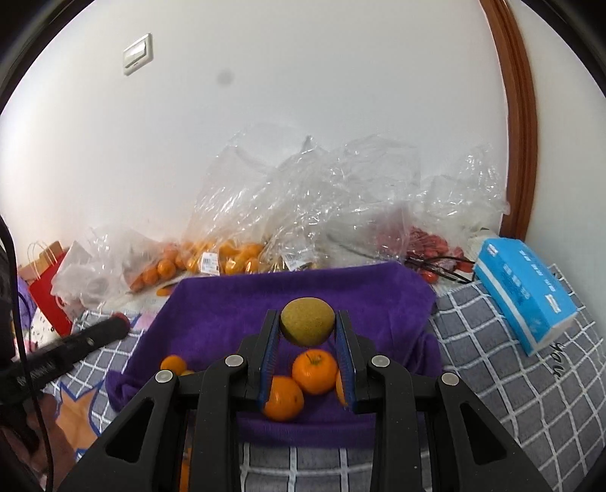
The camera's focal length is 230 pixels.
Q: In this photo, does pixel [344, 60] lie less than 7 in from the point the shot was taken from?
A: Nope.
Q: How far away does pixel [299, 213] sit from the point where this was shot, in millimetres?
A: 334 mm.
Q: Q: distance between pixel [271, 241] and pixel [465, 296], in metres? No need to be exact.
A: 0.29 m.
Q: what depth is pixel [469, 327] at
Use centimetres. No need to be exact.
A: 21 cm.
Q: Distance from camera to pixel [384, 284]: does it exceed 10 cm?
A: Yep.
